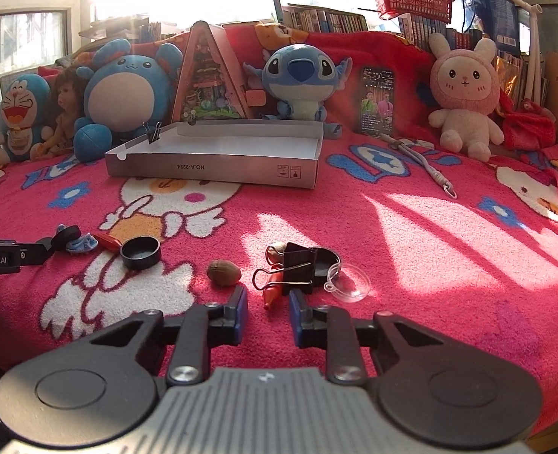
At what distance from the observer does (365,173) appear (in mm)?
356

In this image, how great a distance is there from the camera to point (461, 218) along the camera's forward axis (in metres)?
0.260

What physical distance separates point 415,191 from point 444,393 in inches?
12.09

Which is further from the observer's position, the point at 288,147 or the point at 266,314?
the point at 288,147

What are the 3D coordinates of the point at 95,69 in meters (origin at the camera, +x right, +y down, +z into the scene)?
(-0.399, -0.347, 0.447)

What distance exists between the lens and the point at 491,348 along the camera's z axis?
0.414 feet

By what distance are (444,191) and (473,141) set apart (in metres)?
0.240

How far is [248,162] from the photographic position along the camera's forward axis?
0.310 m

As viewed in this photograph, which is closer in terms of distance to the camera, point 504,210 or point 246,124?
point 504,210

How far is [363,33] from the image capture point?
0.501 m

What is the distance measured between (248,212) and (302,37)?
48.3 centimetres

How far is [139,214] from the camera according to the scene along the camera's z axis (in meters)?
0.263

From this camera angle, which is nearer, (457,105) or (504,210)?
(504,210)

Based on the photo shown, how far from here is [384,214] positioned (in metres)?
0.268

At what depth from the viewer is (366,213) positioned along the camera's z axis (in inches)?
10.67

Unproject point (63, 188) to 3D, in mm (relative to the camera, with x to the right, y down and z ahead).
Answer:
(-317, -56, 322)

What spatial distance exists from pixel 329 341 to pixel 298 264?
10.3cm
